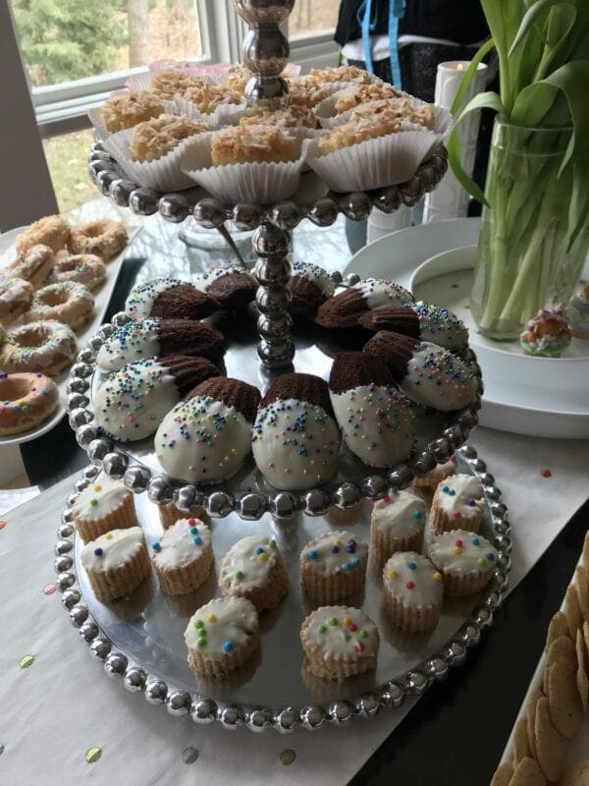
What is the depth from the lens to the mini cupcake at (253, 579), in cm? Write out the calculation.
Edge pixels: (259, 536), (259, 613)
True size across the view ~ 7.7 cm
Size in pixels = 613 - 536 = 77 px
Focal length ~ 670 px
Distance from the camera = focal length * true size / size in pixels = 670 * 7.7 / 77 = 67.0 cm
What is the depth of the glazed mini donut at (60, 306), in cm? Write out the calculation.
Edge pixels: (26, 314), (94, 313)
True size across the view ~ 11.4 cm
Size in pixels = sqrt((94 - 26)**2 + (314 - 313)**2) = 68 px
Distance from the camera = focal length * true size / size in pixels = 670 * 11.4 / 68 = 112.3 cm
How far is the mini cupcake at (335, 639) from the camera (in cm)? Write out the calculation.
Edge pixels: (300, 642), (379, 642)
True size across the view ~ 7.1 cm
Size in pixels = 379 - 300 = 79 px
Distance from the camera = focal length * true size / size in pixels = 670 * 7.1 / 79 = 60.2 cm
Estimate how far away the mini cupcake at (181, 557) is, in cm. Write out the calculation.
Edge pixels: (181, 519), (181, 596)
True size across the view ~ 7.9 cm
Size in pixels = 596 - 519 = 77 px
Distance from the camera = focal length * true size / size in pixels = 670 * 7.9 / 77 = 68.7 cm
